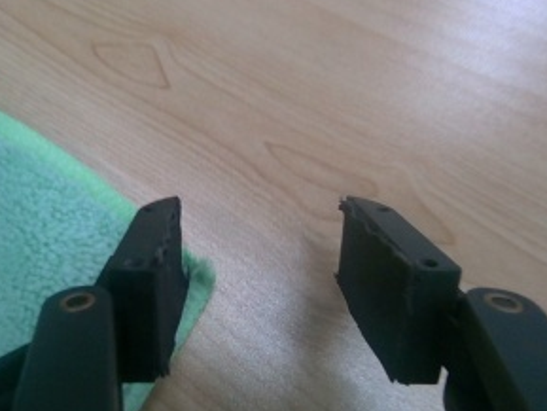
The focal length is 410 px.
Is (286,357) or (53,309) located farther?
(286,357)

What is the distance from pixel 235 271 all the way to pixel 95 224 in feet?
0.13

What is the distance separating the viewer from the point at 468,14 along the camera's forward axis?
16.7cm

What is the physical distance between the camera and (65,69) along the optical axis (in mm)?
128

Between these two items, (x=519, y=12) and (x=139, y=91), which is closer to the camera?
(x=139, y=91)

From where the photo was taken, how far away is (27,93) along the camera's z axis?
0.12 m

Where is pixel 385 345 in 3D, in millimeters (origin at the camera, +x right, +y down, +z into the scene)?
(20, 26, 78)

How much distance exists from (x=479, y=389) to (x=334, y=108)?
96 millimetres

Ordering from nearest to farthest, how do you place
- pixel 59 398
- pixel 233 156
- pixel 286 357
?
pixel 59 398 → pixel 286 357 → pixel 233 156

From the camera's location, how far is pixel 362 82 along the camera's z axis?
0.476 feet

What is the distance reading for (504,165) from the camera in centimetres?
14.0

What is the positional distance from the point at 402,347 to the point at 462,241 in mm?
64

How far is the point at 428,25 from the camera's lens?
16.2 cm

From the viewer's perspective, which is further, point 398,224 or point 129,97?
point 129,97

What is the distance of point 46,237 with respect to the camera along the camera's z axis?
10.5 centimetres

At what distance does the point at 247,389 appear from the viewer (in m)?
0.10

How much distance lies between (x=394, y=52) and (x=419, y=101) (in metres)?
0.02

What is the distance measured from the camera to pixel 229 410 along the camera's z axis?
0.10m

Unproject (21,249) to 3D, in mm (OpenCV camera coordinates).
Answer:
(-67, 12, 103)

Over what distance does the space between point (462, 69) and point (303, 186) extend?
78 millimetres

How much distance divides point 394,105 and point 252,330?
3.48 inches

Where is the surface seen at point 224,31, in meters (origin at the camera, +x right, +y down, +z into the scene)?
(-0.018, -0.062, 0.145)

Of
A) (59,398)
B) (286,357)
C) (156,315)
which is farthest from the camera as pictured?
(286,357)
